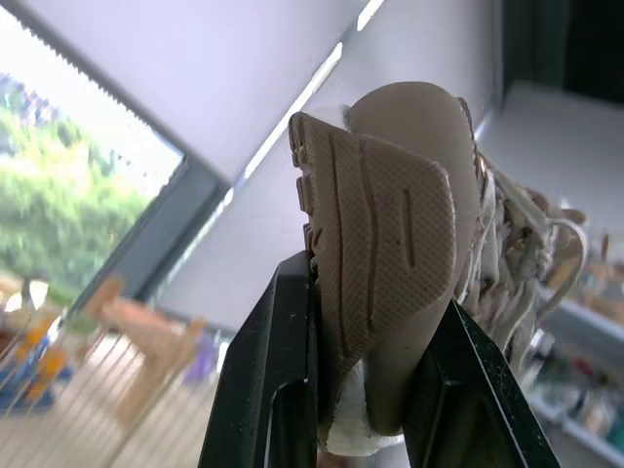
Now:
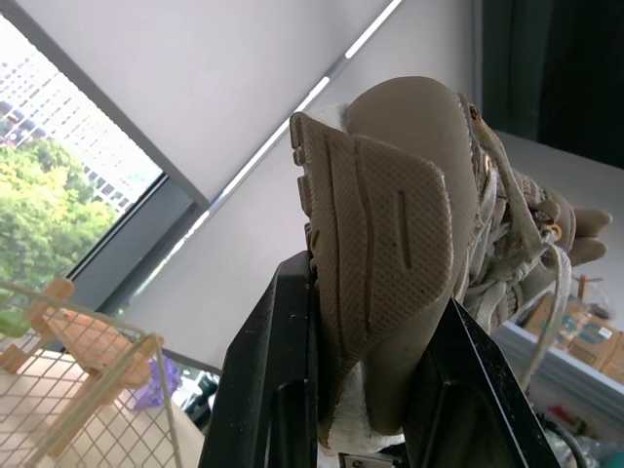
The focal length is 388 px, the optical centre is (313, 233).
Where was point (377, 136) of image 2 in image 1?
on the gripper
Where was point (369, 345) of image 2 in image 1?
on the gripper
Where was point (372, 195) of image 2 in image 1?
on the gripper
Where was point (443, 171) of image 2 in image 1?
on the gripper
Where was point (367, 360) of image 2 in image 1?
on the gripper
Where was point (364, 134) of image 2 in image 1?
on the gripper
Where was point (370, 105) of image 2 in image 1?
on the gripper
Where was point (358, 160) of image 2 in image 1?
on the gripper
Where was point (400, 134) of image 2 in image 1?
on the gripper
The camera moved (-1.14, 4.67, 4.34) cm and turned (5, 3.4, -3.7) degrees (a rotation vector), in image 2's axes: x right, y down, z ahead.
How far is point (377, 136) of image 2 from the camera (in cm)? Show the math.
Match in image 1: it moves with the camera, so can't triangulate
Estimated depth ≈ 6.6 cm
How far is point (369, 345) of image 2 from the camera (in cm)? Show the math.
Match in image 1: it moves with the camera, so can't triangulate
Estimated depth ≈ 6.2 cm
